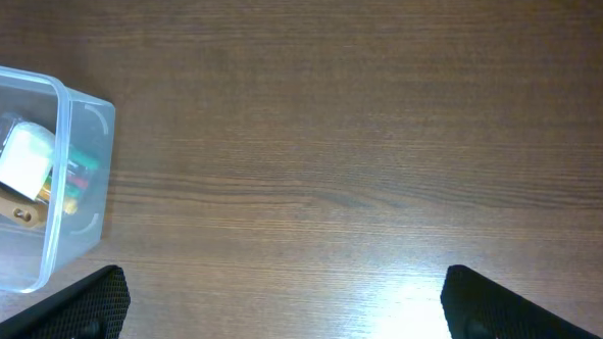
### How much more forward travel do the fingers need to be level with the container near [81, 173], in metres?
I'd say 0.211 m.

### What's the left-right separation from the fingertips to the container near [81, 173], in metres?
Approximately 0.194 m to the left.

